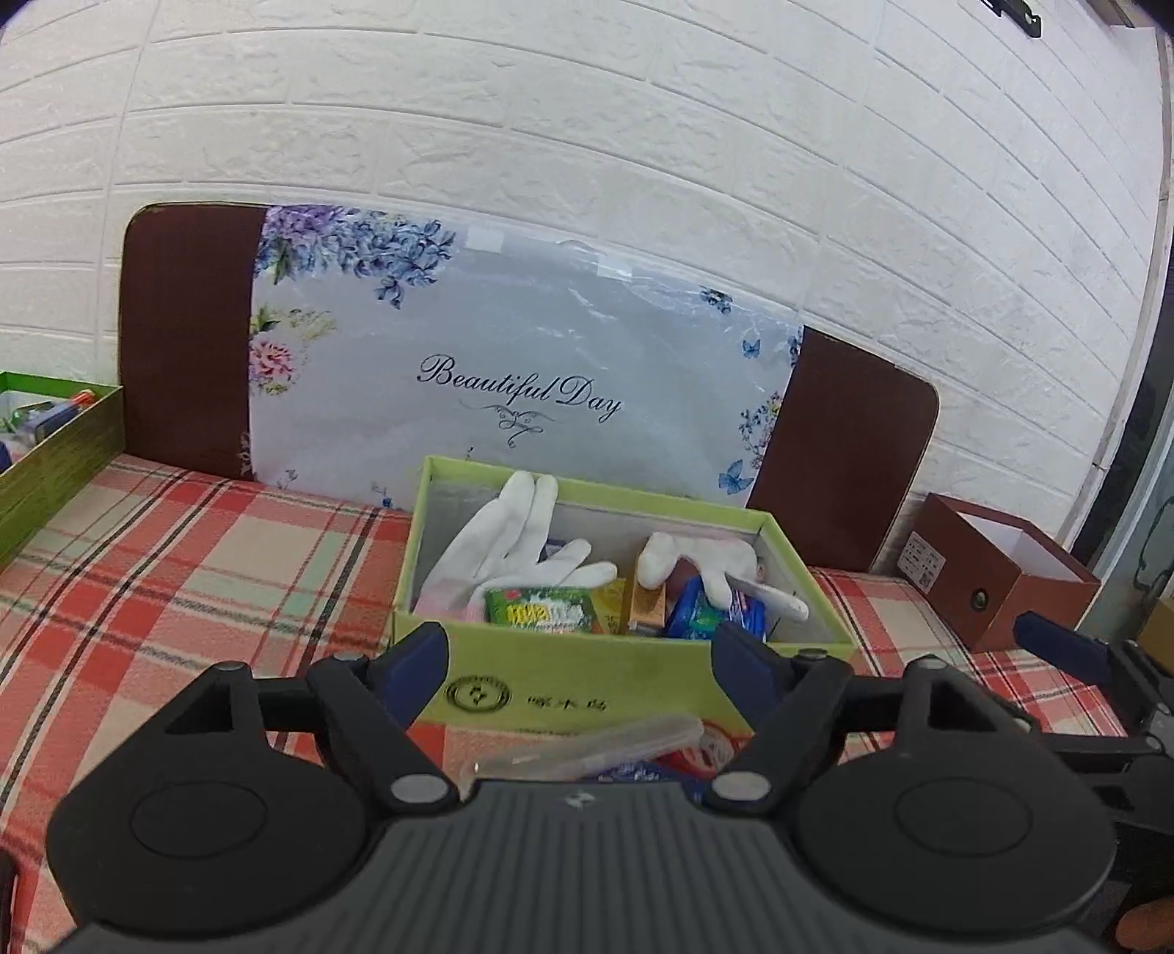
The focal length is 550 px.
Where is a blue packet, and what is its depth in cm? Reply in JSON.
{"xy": [695, 617], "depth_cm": 31.5}
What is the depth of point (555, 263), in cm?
40.5
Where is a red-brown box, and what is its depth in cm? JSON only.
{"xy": [980, 564], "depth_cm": 47.3}
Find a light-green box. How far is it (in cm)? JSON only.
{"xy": [527, 680], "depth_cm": 27.3}
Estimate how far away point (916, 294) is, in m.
0.465
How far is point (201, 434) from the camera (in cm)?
42.3
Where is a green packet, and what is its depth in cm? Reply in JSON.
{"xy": [523, 607], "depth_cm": 31.6}
